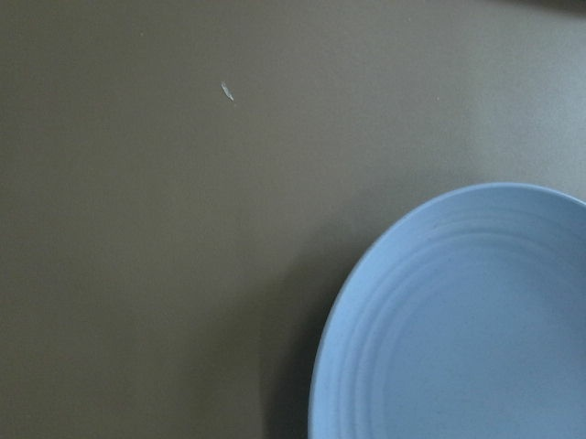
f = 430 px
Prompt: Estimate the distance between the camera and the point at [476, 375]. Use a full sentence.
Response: Seen from the camera, the point at [476, 375] lies at a depth of 22.3 cm.

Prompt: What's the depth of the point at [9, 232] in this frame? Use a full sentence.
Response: The range from the camera to the point at [9, 232] is 18.9 cm.

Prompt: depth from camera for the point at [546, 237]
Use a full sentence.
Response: The range from the camera to the point at [546, 237] is 23.5 cm.

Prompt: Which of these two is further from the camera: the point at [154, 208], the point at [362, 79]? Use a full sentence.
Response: Comparing how far the point at [154, 208] and the point at [362, 79] are from the camera, the farther is the point at [362, 79].

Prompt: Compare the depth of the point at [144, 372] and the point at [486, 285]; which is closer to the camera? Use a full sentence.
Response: Comparing how far the point at [144, 372] and the point at [486, 285] are from the camera, the nearer is the point at [144, 372].

